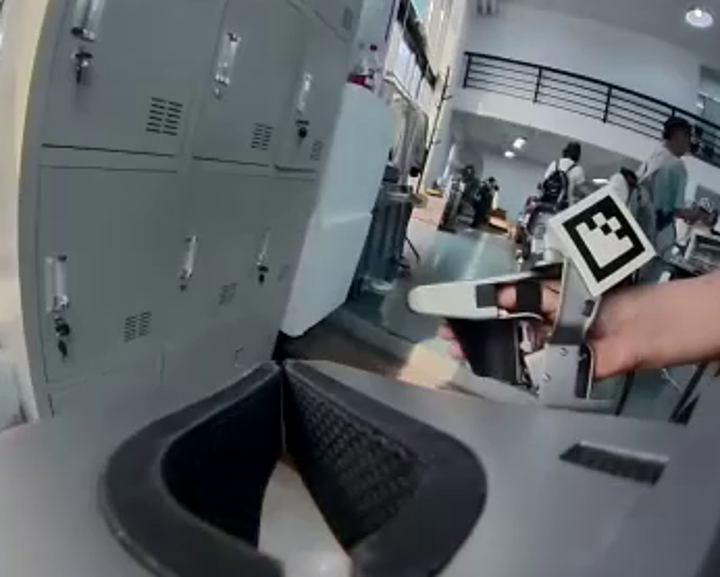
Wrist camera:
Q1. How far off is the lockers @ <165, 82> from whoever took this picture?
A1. 14.8 in

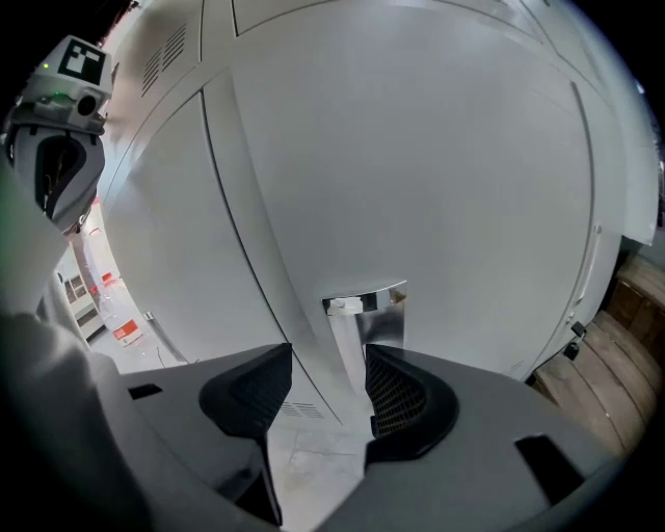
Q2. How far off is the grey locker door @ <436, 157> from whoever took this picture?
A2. 2.2 in

